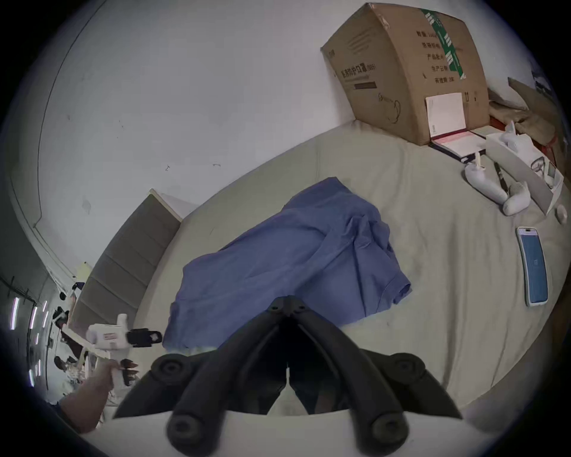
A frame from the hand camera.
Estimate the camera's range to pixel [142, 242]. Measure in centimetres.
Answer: Close to 84.5 cm.
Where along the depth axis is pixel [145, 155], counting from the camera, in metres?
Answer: 0.879 m, roughly.
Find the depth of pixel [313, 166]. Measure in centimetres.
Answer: About 62.3 cm.
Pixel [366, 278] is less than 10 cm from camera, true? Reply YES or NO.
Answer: NO
